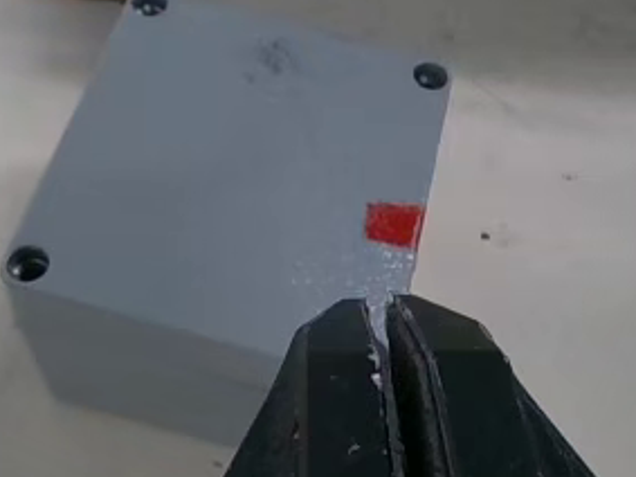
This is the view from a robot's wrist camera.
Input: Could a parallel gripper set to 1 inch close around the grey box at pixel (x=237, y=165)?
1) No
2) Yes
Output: 1
